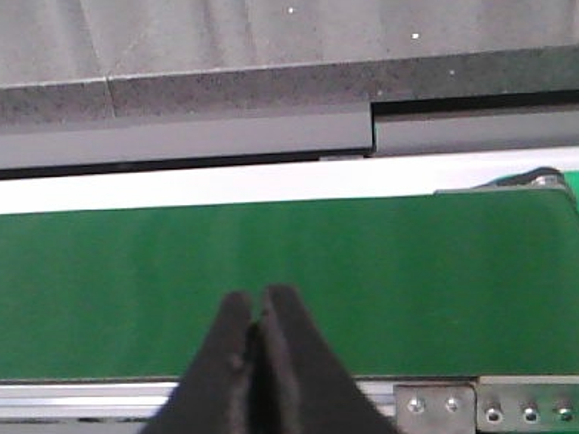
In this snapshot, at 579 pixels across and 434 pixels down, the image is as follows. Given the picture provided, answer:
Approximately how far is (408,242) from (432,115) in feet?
0.806

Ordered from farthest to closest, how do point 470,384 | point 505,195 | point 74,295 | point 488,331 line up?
point 505,195 → point 74,295 → point 488,331 → point 470,384

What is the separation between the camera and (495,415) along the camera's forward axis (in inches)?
12.56

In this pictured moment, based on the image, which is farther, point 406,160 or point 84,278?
point 406,160

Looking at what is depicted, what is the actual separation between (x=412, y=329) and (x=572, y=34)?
350 mm

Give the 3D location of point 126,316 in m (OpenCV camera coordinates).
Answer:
(-0.085, 0.051, 0.378)

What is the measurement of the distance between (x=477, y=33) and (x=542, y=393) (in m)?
0.380

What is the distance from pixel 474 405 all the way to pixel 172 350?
0.140 m

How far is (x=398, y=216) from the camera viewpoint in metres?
0.428

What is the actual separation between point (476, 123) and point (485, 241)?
0.244m

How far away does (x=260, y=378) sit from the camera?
0.092 metres

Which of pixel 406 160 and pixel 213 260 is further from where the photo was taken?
pixel 406 160

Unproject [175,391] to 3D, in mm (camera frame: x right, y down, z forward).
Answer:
(-13, 20, 86)

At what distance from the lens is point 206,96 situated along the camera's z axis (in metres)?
0.612

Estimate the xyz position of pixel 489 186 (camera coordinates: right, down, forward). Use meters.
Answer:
(0.122, -0.019, 0.448)

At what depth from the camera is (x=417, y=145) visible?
25.08 inches

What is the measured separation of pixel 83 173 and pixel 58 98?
83 mm

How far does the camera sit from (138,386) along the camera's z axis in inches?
13.42

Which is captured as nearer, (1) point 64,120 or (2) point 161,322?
(2) point 161,322

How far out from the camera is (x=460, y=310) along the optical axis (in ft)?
1.164

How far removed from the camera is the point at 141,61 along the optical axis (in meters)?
0.637

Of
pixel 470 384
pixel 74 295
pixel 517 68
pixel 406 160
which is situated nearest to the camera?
pixel 470 384

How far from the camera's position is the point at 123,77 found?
610 millimetres
